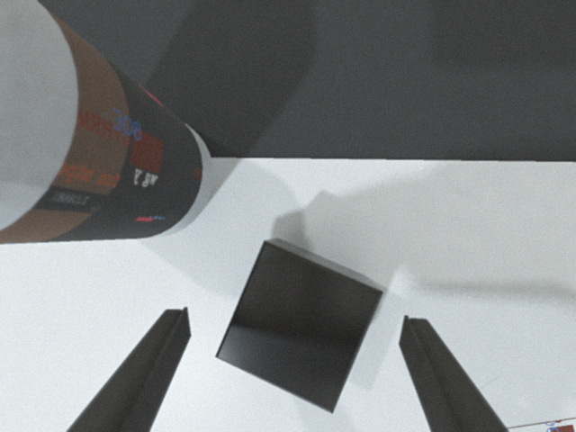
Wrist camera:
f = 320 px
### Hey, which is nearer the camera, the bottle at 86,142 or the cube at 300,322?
the bottle

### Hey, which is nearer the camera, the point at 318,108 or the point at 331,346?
the point at 331,346

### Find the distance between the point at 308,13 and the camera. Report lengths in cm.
16.0 cm

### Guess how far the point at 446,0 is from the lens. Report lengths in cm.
15.5 cm

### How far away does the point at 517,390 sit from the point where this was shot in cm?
14.1 cm

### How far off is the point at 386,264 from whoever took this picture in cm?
14.8 cm

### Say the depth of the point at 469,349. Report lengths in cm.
14.3 cm

